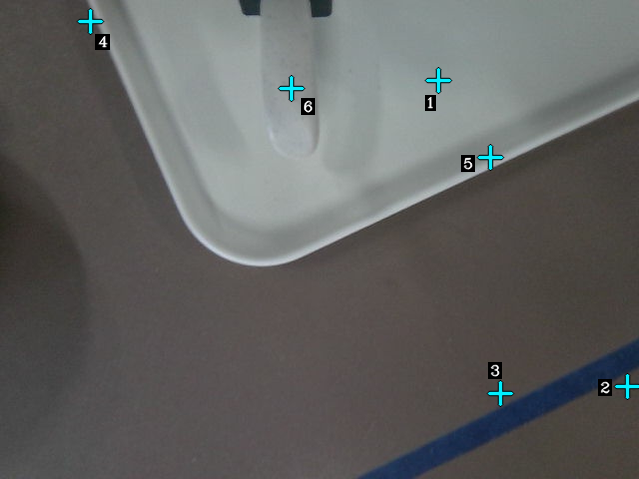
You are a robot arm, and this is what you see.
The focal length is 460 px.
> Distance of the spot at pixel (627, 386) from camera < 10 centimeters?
No
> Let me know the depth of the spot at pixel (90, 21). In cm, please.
18.4
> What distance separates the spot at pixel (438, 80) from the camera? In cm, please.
17.7
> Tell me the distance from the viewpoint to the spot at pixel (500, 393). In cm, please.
18.2
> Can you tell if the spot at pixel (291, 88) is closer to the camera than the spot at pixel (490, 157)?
Yes
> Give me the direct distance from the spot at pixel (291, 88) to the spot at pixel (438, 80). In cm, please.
6.5
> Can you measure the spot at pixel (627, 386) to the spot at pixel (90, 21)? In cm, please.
25.5
